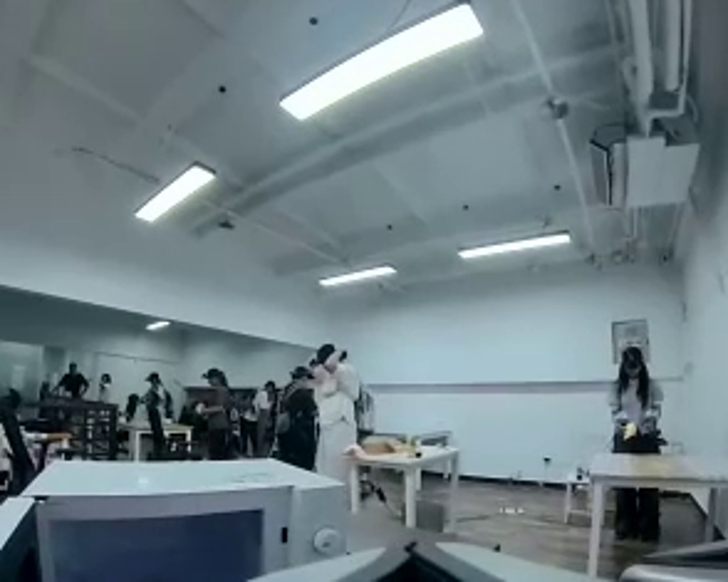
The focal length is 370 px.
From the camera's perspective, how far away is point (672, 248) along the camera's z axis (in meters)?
4.04

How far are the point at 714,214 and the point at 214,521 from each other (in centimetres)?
377.1

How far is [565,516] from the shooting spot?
288.4 cm

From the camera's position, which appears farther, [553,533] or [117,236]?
[117,236]

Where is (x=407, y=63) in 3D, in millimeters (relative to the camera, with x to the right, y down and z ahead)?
(210, -1228, 1917)

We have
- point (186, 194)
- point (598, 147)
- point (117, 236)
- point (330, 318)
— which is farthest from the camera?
point (330, 318)

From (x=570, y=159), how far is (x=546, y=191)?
3.930 feet

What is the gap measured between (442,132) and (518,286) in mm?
2807

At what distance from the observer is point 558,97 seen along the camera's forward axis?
201.0 cm

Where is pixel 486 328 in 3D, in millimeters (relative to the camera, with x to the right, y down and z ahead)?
(1758, 502, 5192)

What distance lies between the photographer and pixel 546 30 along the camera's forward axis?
2168mm

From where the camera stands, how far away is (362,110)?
3219mm

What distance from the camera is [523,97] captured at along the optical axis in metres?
2.68

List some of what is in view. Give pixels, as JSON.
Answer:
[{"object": "microwave", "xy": [162, 553]}]

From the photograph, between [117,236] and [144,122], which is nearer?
[144,122]

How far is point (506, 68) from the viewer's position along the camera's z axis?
8.446ft

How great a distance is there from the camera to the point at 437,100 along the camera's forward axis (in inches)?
118.03

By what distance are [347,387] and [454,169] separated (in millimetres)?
2393
